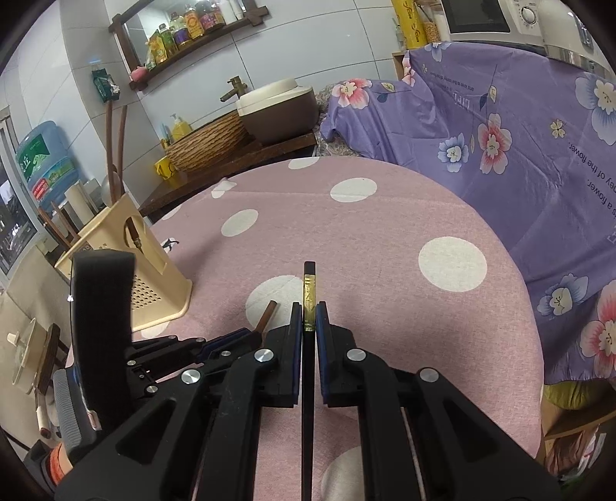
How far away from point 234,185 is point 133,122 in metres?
0.90

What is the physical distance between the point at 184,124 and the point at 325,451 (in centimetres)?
129.3

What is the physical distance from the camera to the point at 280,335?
93 millimetres

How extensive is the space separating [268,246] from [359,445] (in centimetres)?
24.6

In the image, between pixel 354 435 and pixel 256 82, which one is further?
pixel 256 82

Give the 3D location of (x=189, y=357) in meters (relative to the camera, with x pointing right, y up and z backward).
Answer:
(-0.089, -0.082, -0.150)

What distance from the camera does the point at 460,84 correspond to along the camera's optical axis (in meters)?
0.46

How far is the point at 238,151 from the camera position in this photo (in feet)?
2.52

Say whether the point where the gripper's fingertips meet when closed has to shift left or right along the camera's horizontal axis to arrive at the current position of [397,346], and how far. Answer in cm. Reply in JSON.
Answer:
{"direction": "right", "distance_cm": 6.7}

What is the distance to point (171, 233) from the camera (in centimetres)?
45.5

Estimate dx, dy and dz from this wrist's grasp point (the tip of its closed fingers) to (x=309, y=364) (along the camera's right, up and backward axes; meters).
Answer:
(-0.001, -0.021, 0.020)

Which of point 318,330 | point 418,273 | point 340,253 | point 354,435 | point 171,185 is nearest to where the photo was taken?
point 318,330

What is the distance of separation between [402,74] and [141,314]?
127.6 centimetres

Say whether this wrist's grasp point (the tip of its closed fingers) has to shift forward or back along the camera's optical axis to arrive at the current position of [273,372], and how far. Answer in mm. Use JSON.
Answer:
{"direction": "back", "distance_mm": 57}

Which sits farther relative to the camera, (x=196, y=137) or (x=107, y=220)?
(x=196, y=137)

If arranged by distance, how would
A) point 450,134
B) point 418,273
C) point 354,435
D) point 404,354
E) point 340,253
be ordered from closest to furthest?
point 354,435 < point 404,354 < point 418,273 < point 340,253 < point 450,134

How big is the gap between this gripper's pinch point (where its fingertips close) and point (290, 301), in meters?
0.10

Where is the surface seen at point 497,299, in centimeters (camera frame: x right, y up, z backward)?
(16.1, -4.3, -15.0)

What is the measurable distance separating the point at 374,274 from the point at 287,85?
0.63m

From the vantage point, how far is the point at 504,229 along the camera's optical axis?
0.42 metres

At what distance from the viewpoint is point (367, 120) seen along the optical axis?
58.8 centimetres

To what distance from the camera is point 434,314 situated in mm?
168

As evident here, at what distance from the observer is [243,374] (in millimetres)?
66

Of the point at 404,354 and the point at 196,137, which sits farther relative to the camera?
the point at 196,137

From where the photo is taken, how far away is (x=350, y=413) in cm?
13.5

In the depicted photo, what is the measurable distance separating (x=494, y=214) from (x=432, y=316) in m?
0.48

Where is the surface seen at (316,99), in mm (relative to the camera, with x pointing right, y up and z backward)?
(28, 518, -704)
